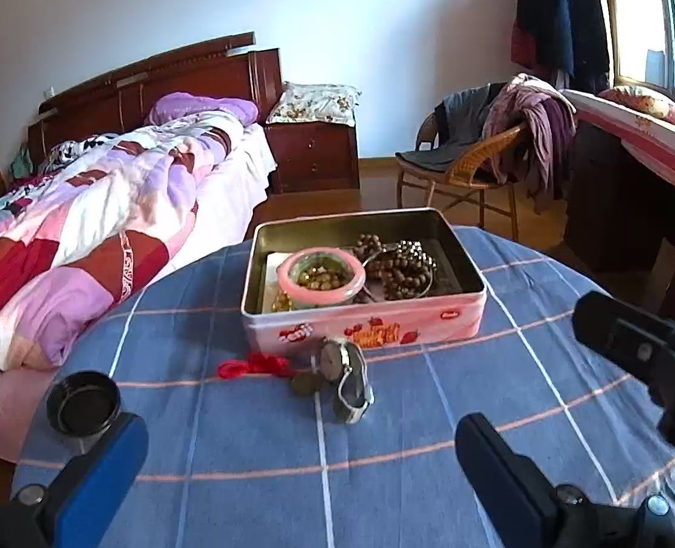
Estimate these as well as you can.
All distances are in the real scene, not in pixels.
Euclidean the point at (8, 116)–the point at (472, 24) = 370.8 cm
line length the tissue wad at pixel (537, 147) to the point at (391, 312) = not in frame
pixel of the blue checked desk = (369, 501)
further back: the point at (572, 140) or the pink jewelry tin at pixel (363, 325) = the point at (572, 140)
